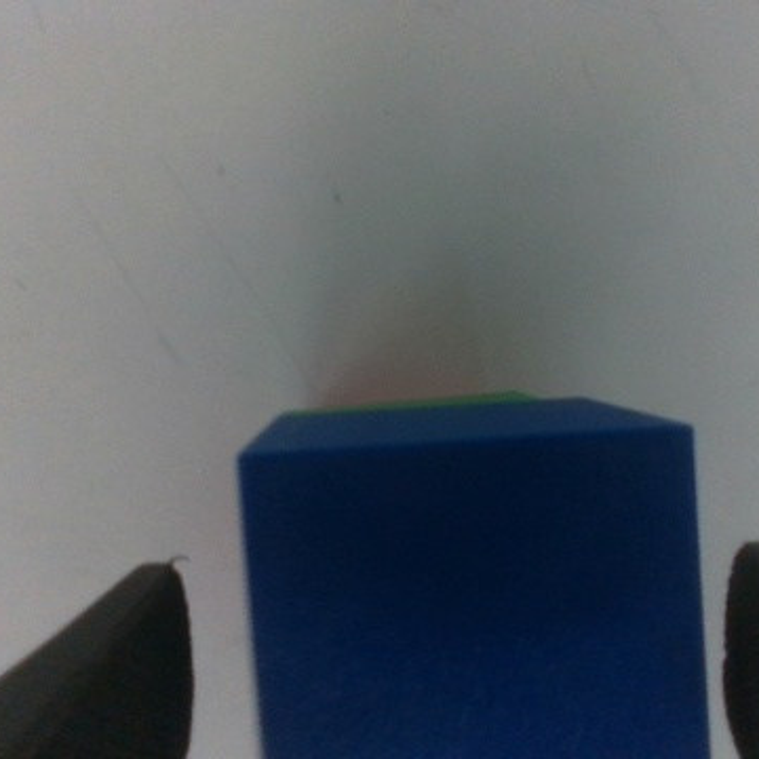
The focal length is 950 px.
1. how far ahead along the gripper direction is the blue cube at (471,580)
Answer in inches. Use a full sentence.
Along the tool axis, the blue cube at (471,580) sits beyond the tool tip by 0.6 inches.
